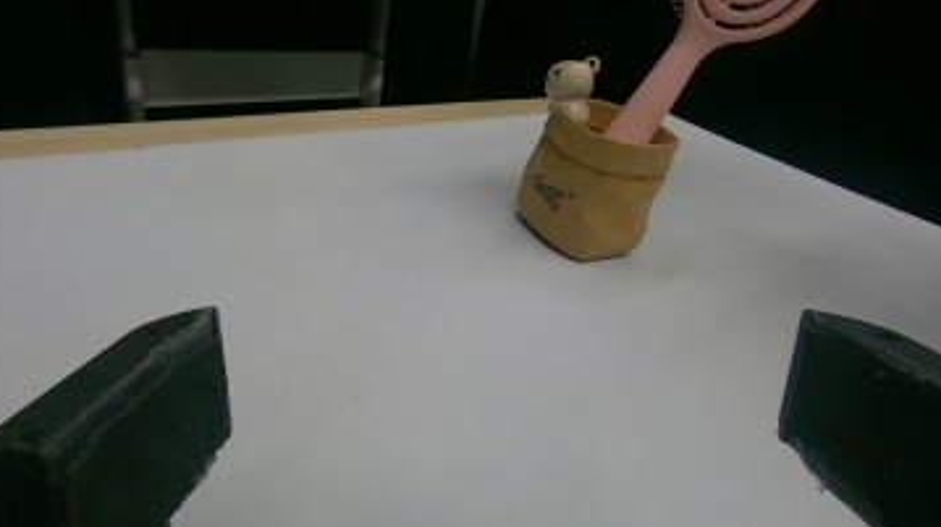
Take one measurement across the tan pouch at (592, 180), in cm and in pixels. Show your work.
Physical span ≈ 7.7 cm
Endpoints: (533, 153), (649, 207)
Span in the image = √((649 - 533)² + (207 - 153)²) = 128 px
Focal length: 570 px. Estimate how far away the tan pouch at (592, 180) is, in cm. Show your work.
Depth = focal length · physical span / span in the image = 570 · 7.7 / 128 = 34.3 cm
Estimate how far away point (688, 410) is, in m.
0.26
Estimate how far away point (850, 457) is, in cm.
7.3
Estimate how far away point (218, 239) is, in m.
0.29
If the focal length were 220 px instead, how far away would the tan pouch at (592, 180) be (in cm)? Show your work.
Depth = focal length · physical span / span in the image = 220 · 7.7 / 128 = 13.2 cm
